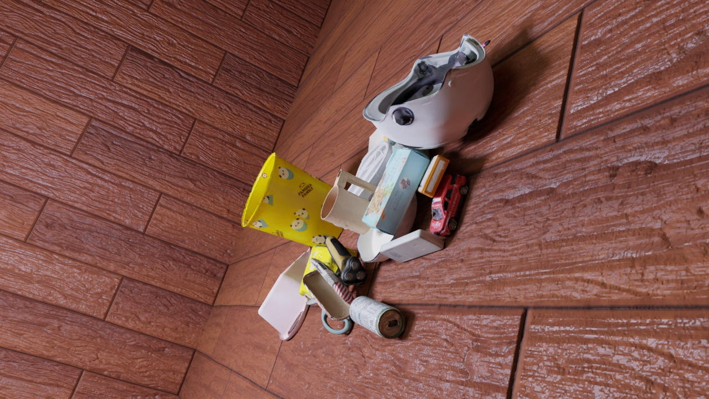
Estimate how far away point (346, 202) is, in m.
1.118
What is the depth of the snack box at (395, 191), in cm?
103.2
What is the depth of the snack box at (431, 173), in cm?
98.3
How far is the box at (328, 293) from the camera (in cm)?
113.9
